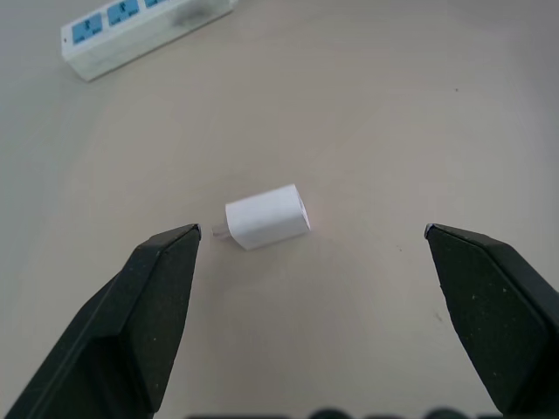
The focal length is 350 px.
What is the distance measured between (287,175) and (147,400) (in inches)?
7.15

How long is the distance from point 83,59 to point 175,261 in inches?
12.39

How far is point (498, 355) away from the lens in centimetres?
7.0

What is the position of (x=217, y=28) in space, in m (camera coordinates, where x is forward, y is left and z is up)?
(0.318, 0.057, 0.170)

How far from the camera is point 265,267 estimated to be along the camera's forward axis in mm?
210

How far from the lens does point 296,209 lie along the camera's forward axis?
0.188m

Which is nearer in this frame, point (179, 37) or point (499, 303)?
point (499, 303)

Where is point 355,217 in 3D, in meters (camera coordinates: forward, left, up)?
(0.211, -0.047, -0.004)

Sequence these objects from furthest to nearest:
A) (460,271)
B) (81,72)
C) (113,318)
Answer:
(81,72) > (460,271) > (113,318)

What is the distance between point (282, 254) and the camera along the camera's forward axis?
21.2cm

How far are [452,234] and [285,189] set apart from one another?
11.4cm

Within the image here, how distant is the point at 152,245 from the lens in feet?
0.250

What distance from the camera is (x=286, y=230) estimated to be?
7.90 inches

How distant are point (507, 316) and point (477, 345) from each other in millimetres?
15

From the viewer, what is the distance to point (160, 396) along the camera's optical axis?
0.071m

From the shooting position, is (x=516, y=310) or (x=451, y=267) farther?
(x=451, y=267)

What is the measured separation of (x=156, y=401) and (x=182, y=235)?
38 mm

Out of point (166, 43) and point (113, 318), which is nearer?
point (113, 318)

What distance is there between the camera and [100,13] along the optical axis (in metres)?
0.317

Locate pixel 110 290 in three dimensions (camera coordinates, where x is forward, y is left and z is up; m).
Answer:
(0.064, 0.032, -0.015)

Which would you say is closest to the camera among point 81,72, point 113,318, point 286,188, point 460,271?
point 113,318

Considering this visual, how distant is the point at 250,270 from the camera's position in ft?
0.691
